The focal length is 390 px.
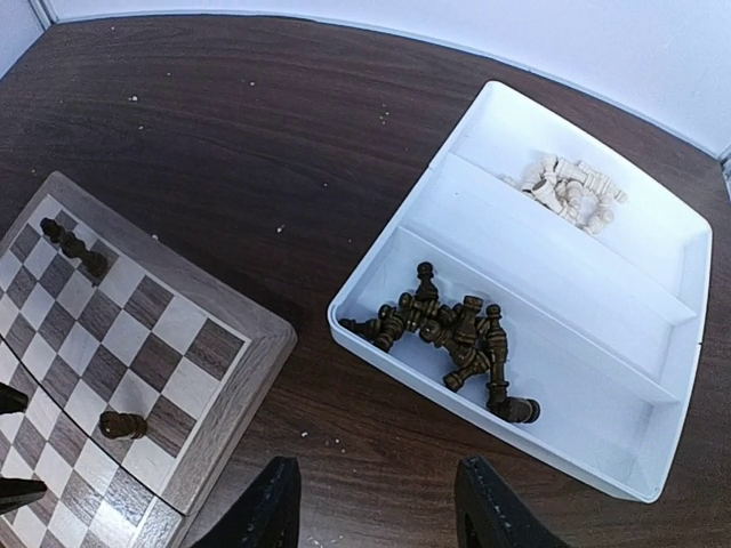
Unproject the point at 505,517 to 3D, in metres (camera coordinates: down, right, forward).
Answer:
(0.048, 0.026, 0.062)

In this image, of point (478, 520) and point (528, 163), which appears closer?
point (478, 520)

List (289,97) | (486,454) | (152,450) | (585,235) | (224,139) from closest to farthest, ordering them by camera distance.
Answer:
(152,450) → (486,454) → (585,235) → (224,139) → (289,97)

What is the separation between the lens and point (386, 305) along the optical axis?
0.262m

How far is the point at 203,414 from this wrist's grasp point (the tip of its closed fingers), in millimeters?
162

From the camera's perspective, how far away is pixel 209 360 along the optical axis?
0.740 feet

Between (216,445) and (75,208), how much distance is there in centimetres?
23.0

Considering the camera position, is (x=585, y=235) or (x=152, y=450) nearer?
(x=152, y=450)

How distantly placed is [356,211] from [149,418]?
214 mm

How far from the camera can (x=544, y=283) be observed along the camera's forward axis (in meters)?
0.283

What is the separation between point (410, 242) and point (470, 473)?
0.197 metres

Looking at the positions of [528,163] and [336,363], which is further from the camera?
[528,163]

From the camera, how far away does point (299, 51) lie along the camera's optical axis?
1.243ft

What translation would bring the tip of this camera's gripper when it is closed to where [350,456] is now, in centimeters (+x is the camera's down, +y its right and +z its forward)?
(6.6, -1.5, 14.0)

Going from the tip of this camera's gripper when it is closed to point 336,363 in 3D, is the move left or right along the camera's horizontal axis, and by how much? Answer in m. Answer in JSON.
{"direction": "left", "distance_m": 0.025}

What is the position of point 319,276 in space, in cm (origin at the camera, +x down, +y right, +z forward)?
(0.4, -3.7, 27.9)

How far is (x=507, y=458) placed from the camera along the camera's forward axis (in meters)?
0.236

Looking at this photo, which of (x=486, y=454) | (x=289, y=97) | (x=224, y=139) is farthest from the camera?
(x=289, y=97)

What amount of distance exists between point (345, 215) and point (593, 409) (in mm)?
245

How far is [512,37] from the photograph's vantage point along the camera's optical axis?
38.9 centimetres

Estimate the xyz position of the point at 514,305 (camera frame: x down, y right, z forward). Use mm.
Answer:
(24, 98, 253)

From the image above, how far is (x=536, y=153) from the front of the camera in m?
0.336

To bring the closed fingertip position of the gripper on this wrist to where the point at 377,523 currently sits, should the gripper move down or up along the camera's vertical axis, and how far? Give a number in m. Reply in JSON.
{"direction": "down", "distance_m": 0.109}

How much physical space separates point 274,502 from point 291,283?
0.212m

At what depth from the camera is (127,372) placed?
216 millimetres

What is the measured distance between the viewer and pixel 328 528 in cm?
21.2

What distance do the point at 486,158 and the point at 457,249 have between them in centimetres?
10.1
